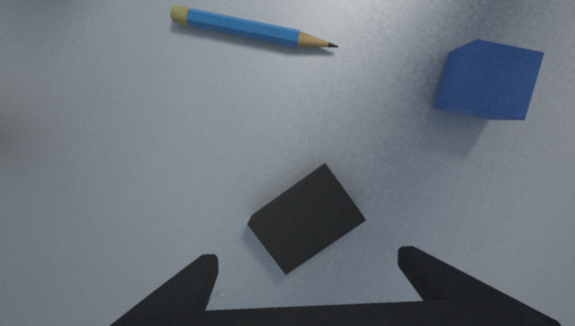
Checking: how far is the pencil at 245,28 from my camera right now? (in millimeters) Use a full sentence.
The distance between the lens and the pencil at 245,28 is 203 millimeters.
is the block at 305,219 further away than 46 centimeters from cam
Nope
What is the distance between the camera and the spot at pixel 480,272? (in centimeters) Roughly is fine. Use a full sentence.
Along the camera's viewing axis, the spot at pixel 480,272 is 23 centimeters out.
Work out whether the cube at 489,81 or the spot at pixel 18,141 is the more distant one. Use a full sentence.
Between the cube at 489,81 and the spot at pixel 18,141, the object deeper in the scene is the spot at pixel 18,141.
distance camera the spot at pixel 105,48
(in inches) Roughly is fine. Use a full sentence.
The spot at pixel 105,48 appears at a camera distance of 9 inches.
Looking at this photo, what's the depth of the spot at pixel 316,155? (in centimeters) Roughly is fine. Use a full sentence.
The camera is separated from the spot at pixel 316,155 by 22 centimeters.
